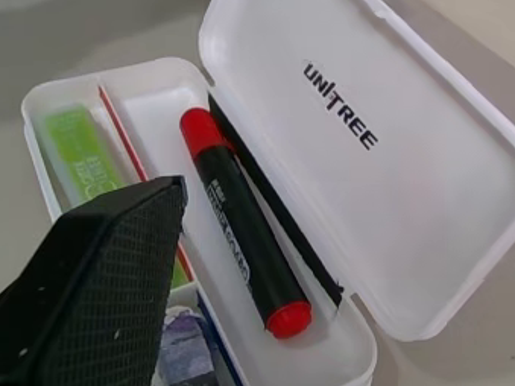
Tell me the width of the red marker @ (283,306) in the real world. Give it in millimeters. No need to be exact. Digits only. 17
